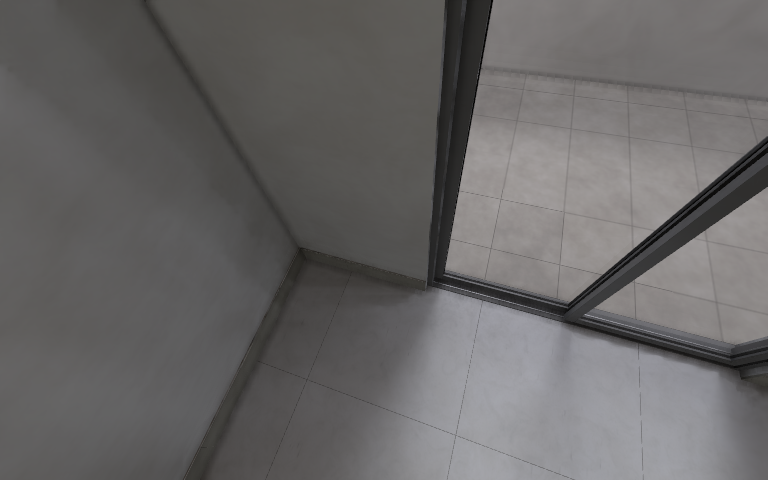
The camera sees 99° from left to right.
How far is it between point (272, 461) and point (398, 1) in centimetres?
188.7

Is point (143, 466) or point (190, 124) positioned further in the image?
point (143, 466)

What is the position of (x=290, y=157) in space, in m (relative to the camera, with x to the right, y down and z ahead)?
(-0.359, -0.317, 1.259)

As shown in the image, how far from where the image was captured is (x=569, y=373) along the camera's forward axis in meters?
1.661

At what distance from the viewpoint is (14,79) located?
671 mm

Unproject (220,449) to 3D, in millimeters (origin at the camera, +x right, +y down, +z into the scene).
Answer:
(-809, 1037, 1621)

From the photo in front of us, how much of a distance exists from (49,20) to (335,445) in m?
1.780

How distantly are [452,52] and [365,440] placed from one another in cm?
165.2

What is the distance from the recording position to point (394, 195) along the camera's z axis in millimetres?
1248

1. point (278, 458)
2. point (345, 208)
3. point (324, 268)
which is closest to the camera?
point (345, 208)

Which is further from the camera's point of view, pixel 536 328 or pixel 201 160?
pixel 536 328

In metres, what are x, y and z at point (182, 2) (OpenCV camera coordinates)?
(-0.516, -0.608, 0.839)

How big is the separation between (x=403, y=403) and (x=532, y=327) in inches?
31.69

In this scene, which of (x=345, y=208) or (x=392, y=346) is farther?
(x=392, y=346)

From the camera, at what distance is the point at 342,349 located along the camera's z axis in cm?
181.7

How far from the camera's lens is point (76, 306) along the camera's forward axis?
2.887ft

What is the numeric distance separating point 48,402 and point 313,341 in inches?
43.69

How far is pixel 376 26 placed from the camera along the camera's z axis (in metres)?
0.730

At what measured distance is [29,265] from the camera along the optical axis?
0.763 meters

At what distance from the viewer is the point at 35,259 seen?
77.1cm

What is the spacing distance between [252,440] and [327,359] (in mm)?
513

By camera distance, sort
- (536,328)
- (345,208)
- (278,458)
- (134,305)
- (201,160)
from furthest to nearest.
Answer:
1. (536,328)
2. (278,458)
3. (345,208)
4. (201,160)
5. (134,305)

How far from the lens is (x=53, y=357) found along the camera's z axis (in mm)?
854
